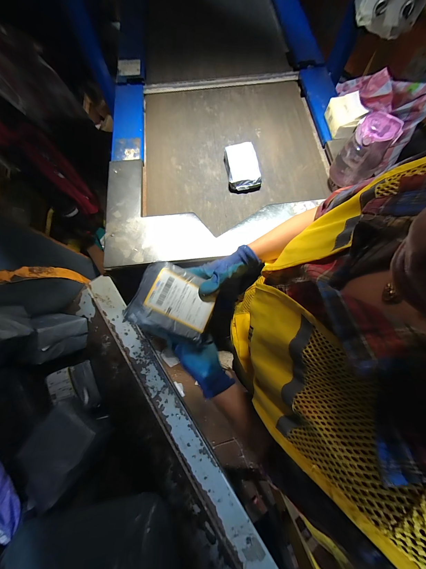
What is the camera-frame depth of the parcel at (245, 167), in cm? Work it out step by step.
Opposite edges: (238, 143), (247, 192)
Actual span across the view: about 16.5 cm
Span in the image = sqrt((247 - 238)^2 + (192 - 143)^2) = 50 px
Focal length: about 210 px
Distance from the camera = focal length * actual span / span in the image = 210 * 16.5 / 50 = 69.3 cm
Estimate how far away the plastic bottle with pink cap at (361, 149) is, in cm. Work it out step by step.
Opposite edges: (389, 113), (339, 188)
Actual span across the view: about 25.4 cm
Span in the image = sqrt((389 - 339)^2 + (188 - 113)^2) = 90 px
Distance from the camera = focal length * actual span / span in the image = 210 * 25.4 / 90 = 59.3 cm
